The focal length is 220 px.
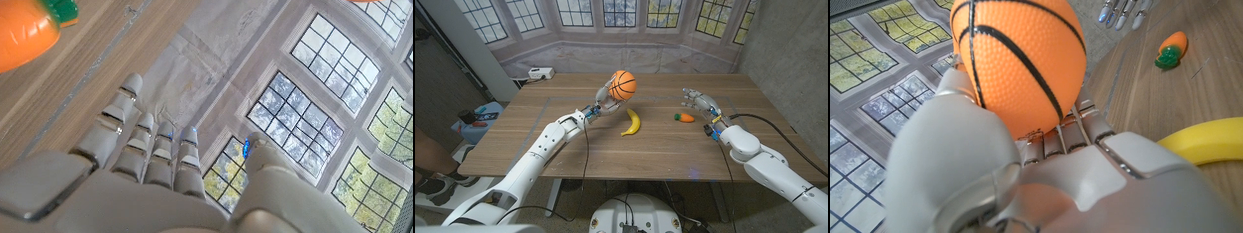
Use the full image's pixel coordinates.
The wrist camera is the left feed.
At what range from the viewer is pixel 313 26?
741 mm

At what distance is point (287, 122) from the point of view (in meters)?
0.671

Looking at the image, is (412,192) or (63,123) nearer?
(63,123)

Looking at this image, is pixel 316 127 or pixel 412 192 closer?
pixel 316 127

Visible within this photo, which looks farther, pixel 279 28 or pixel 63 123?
pixel 279 28

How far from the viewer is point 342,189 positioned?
2.282 ft

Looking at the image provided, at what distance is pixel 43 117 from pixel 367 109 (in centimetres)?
86.0

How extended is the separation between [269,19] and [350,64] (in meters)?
0.284

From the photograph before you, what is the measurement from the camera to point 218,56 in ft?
2.157

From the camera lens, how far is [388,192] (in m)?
0.744

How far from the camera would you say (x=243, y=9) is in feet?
2.293

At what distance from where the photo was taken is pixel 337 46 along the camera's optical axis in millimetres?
750

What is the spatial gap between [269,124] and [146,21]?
423 mm

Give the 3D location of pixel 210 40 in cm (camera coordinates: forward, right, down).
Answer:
(66.0, 0.7, -19.9)

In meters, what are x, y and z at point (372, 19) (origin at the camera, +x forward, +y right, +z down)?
(0.802, 0.525, -0.283)

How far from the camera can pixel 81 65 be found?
0.946 ft

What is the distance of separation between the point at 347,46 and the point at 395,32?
0.655 feet
